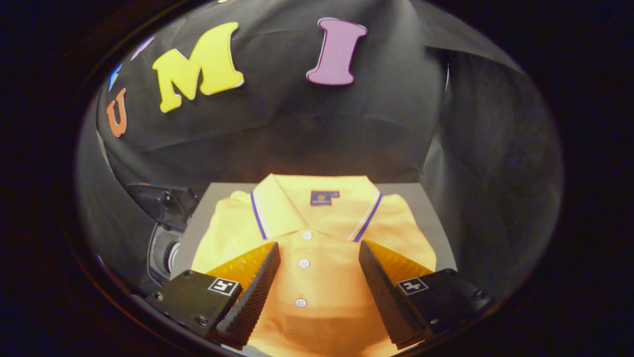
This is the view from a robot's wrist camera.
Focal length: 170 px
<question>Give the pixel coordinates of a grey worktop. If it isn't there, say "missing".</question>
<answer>(430, 208)</answer>
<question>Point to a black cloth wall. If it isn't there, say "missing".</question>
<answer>(297, 126)</answer>
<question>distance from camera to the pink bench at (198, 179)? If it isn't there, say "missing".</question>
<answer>missing</answer>
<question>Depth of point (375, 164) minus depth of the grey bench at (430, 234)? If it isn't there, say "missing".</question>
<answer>Point (375, 164) is farther by 42.0 cm.</answer>
